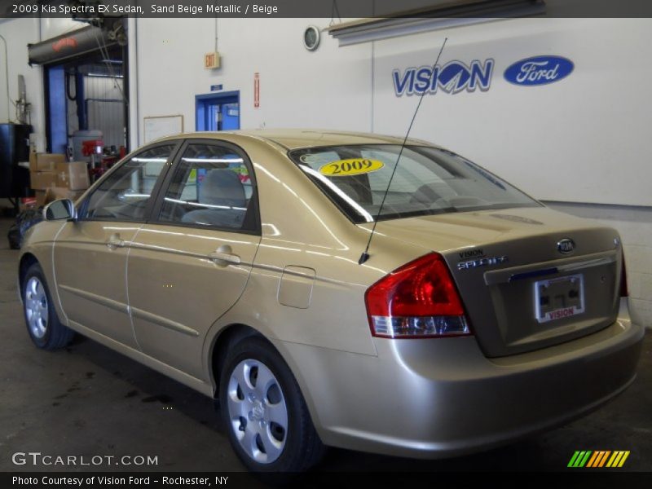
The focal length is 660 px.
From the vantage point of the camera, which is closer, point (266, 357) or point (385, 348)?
point (385, 348)

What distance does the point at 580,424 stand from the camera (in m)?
3.24

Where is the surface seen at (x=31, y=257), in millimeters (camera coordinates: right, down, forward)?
(-1938, 83, 4340)

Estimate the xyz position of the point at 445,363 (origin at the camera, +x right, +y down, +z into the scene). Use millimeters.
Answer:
(375, 372, 2072)

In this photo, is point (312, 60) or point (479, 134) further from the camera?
point (312, 60)

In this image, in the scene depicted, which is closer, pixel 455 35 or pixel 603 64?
pixel 603 64

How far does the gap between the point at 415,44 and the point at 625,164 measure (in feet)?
7.42

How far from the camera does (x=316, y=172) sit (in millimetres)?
2641

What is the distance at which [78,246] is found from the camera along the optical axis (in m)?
3.68

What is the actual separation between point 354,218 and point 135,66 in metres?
8.51

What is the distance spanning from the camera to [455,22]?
5.44 meters

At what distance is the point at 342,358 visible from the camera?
2174 millimetres

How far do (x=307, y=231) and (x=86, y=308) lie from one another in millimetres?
1815

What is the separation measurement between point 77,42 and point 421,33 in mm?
7454

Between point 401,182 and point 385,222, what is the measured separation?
0.46 metres

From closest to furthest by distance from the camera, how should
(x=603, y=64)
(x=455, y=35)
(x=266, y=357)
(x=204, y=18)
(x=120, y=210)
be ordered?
(x=266, y=357), (x=120, y=210), (x=603, y=64), (x=455, y=35), (x=204, y=18)

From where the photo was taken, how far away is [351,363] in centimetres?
215

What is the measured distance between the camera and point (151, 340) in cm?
313

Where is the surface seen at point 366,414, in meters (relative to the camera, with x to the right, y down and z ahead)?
(0.13, 0.55, 2.15)

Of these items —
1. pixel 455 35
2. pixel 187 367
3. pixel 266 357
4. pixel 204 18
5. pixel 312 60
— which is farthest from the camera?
pixel 204 18

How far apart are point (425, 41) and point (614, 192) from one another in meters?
2.21

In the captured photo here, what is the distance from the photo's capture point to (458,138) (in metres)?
5.95

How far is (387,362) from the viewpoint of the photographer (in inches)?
81.5
